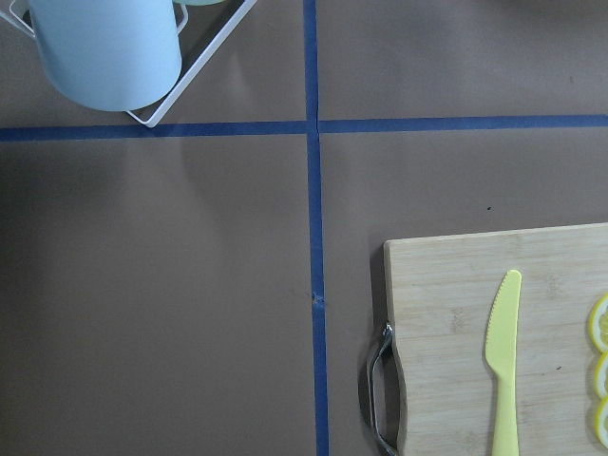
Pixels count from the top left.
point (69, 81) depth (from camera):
22.6 centimetres
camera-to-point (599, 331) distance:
33.3 centimetres
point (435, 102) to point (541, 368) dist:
21.9 centimetres
